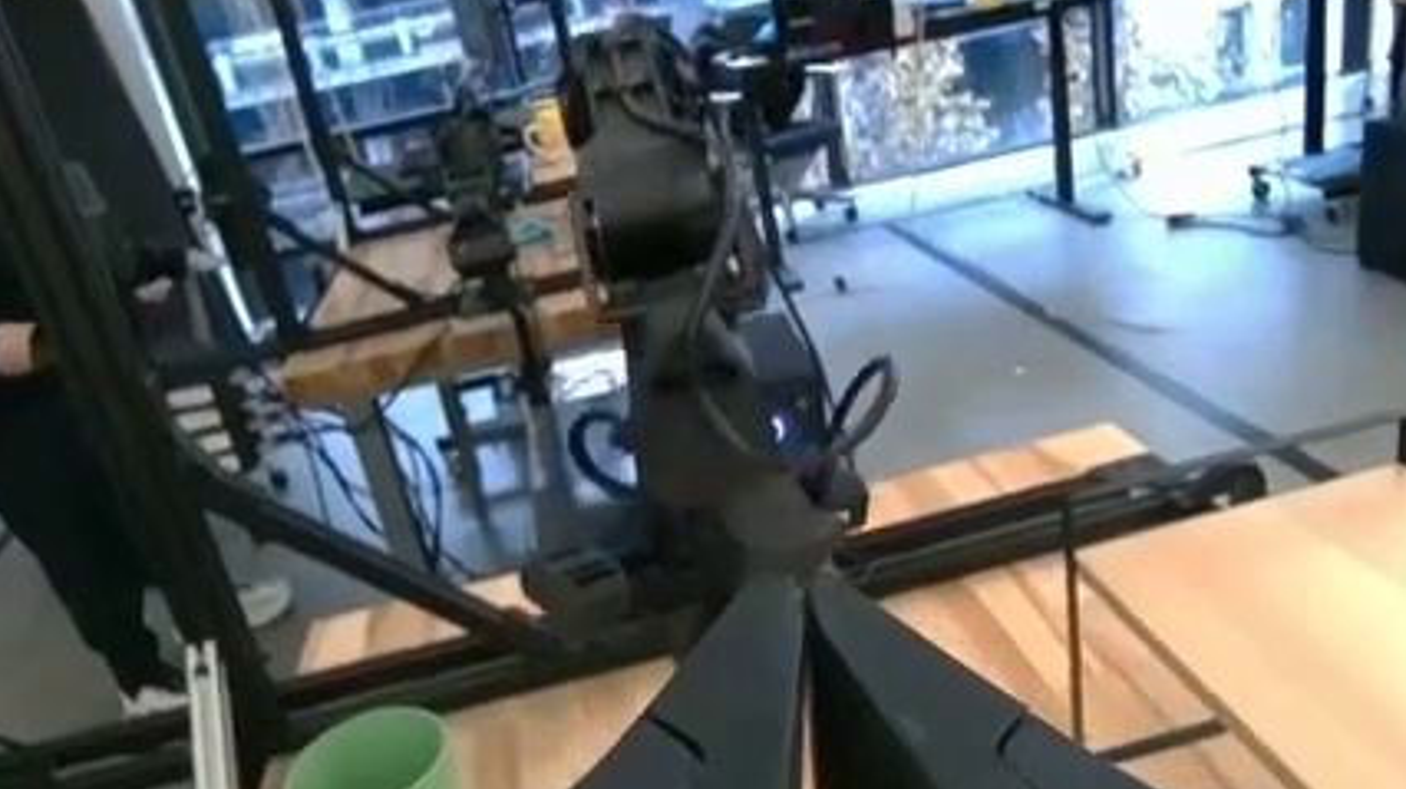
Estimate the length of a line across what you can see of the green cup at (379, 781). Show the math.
Actual size ≈ 9.0 cm
Edges: (285, 786), (456, 778)
Size in pixels = √((456 − 285)² + (786 − 778)²) = 171 px
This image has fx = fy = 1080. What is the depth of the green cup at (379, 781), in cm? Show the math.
Depth = focal length × actual size ÷ size in pixels = 1080 × 9.0 ÷ 171 = 56.8 cm
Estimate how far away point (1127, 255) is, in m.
4.086
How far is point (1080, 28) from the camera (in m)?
4.706
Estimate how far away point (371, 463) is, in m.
1.823
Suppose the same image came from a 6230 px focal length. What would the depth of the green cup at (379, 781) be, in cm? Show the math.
Depth = focal length × actual size ÷ size in pixels = 6230 × 9.0 ÷ 171 = 327.9 cm
